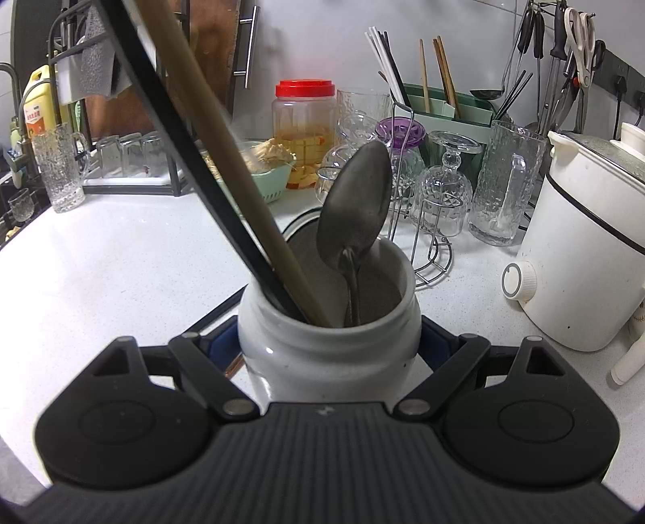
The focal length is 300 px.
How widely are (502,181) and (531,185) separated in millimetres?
43

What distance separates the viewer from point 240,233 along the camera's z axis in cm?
7.5

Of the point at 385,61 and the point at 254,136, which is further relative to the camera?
the point at 254,136

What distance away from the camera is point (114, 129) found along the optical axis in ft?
1.475

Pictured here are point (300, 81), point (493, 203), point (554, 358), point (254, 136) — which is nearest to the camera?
point (554, 358)

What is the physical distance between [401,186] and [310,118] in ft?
0.593

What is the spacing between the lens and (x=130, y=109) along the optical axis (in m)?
0.425

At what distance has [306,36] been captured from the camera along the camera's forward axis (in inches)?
15.92

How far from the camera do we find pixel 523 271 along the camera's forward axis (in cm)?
23.7

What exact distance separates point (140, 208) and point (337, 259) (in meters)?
0.413

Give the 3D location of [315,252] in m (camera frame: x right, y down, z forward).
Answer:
(-0.004, 0.002, 0.108)

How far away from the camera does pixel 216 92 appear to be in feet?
1.363

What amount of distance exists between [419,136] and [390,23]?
0.837 feet

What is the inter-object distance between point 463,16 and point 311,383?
21.19 inches

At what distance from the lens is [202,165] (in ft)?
0.214

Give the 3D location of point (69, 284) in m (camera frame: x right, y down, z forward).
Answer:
(-0.301, 0.043, 0.253)

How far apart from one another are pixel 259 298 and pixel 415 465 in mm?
68

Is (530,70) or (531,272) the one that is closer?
(531,272)

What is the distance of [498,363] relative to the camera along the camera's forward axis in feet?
0.255

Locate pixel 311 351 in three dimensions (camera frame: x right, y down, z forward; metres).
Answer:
(-0.004, 0.032, 0.088)

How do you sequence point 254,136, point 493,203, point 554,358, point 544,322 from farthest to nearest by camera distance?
point 254,136 > point 493,203 > point 544,322 > point 554,358

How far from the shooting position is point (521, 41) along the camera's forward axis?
29.5cm
